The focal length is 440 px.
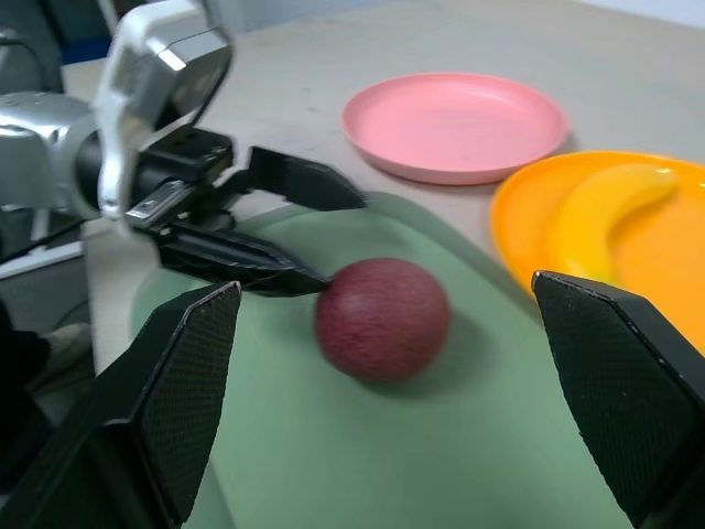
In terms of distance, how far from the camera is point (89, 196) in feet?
0.753

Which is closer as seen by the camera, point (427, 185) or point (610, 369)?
point (610, 369)

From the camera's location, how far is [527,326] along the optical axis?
23.3 cm

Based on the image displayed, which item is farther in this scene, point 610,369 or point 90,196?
point 90,196

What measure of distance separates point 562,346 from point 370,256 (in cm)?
19.5

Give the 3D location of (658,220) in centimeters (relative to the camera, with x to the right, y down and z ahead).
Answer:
(21.0, -2.9, 29.1)

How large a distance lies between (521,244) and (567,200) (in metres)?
0.042

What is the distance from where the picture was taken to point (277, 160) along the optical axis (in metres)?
0.242

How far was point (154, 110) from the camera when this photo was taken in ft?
0.616

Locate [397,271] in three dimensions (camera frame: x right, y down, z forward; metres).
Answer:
(0.023, 0.004, 0.203)

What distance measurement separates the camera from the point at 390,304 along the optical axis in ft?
0.624

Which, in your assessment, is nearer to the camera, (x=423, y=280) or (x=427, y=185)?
(x=423, y=280)

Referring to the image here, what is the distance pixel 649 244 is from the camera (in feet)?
0.905

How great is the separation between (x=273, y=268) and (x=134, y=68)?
0.101 meters

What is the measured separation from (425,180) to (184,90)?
0.649 ft

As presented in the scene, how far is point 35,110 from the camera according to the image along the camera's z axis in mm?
220

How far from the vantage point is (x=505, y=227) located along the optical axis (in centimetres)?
28.2

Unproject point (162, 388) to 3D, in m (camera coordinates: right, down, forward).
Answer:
(-0.026, 0.018, 0.062)

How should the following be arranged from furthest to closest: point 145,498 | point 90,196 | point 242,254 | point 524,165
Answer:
point 524,165, point 90,196, point 242,254, point 145,498

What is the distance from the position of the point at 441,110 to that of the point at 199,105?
0.936 ft

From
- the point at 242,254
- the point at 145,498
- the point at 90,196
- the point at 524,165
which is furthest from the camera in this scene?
the point at 524,165

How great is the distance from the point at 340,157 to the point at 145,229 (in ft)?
0.762

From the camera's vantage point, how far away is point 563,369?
8.8 centimetres
